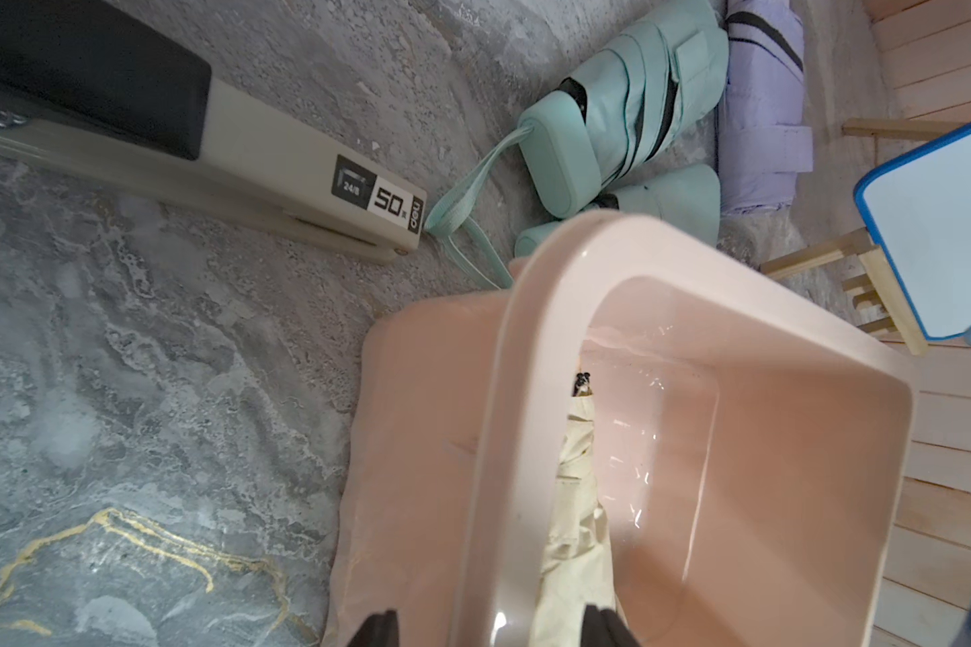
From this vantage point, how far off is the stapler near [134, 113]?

11 cm

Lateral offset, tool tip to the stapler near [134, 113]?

left: 9 cm

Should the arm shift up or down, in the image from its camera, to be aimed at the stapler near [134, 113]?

up

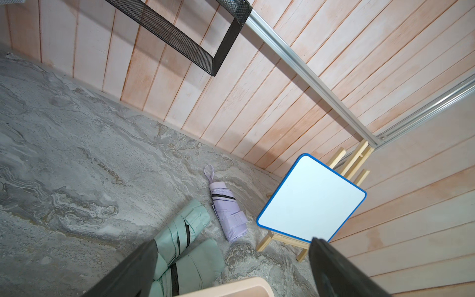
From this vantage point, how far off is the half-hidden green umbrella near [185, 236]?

35 cm

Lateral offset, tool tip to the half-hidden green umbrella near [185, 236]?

left: 10 cm

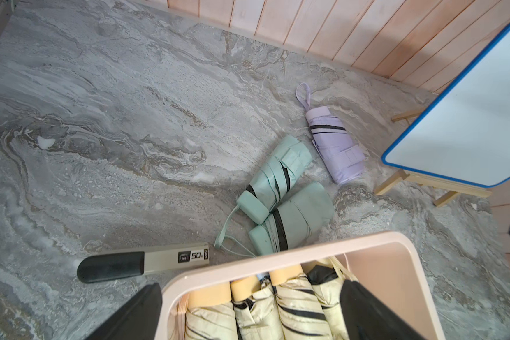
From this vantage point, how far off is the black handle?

22 cm

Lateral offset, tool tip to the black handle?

left: 15 cm

